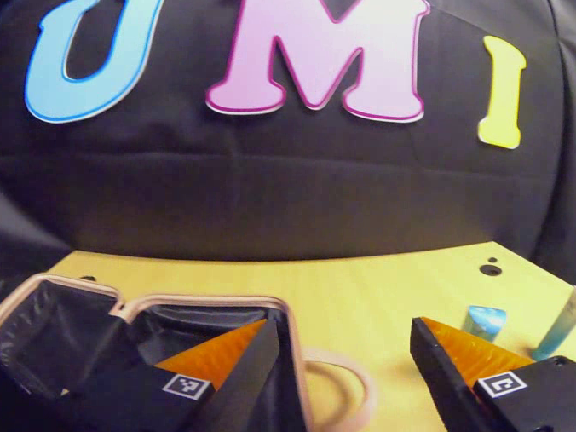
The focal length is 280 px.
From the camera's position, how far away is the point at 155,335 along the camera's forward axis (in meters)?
0.324

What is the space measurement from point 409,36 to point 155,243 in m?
0.658

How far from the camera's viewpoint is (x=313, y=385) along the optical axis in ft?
0.868

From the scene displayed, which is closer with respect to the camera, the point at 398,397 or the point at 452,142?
the point at 398,397

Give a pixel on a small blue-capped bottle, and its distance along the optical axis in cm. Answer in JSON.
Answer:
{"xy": [482, 319], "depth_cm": 19.9}

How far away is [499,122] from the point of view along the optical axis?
0.431 meters

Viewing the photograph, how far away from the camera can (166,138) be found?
392 millimetres

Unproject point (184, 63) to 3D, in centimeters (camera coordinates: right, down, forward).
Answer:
(-17.0, -24.7, 33.2)

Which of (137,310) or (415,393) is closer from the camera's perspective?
(415,393)

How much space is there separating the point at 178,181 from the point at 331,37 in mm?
358

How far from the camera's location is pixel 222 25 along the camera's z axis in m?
0.308

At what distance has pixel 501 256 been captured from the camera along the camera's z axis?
1.740ft

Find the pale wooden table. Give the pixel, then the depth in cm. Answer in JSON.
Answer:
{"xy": [342, 287], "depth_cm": 48.2}

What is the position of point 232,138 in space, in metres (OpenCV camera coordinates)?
(-0.090, -0.132, 0.405)

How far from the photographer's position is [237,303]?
34.0 centimetres

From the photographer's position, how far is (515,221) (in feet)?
1.937

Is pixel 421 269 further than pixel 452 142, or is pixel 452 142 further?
pixel 421 269

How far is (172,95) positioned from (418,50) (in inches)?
16.30

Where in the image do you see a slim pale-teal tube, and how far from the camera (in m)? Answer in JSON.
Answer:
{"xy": [561, 321], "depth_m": 0.186}

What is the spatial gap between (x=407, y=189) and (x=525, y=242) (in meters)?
0.571
